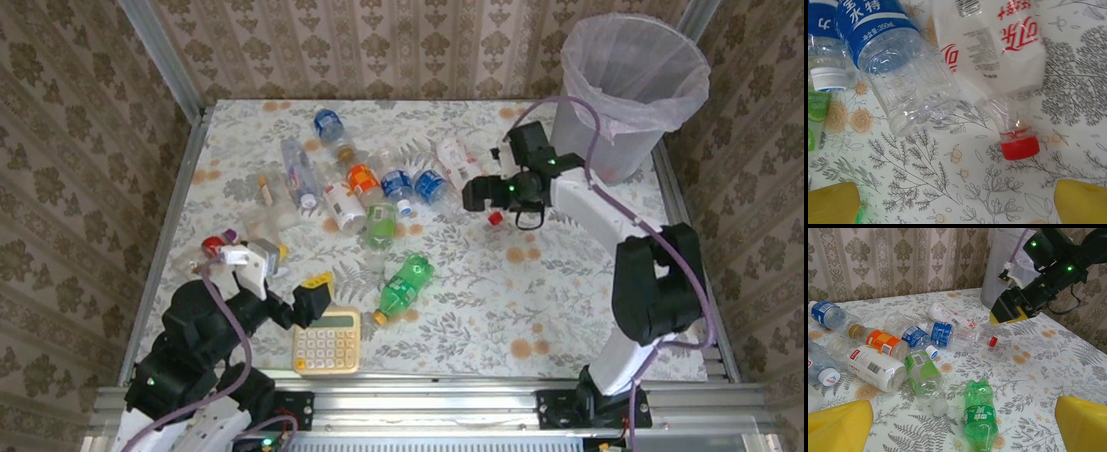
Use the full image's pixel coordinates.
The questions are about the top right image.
how about the red-capped bottle at x=994, y=57, is it farther than 100 mm from the camera
Return a boolean.
Answer: True
Is the blue-labelled bottle at x=890, y=57 further back in the scene than the spot at pixel x=953, y=153? Return a boolean.
Answer: False
Tell me how far it is between the red-capped bottle at x=994, y=57 and the blue-labelled bottle at x=890, y=57. Answer in mm.
Answer: 85 mm
which one closer to camera, the spot at pixel x=1100, y=7 or the spot at pixel x=1071, y=196?
Answer: The spot at pixel x=1071, y=196
Which is the more faraway one, the spot at pixel x=928, y=58 or the spot at pixel x=1014, y=136?
Answer: The spot at pixel x=928, y=58
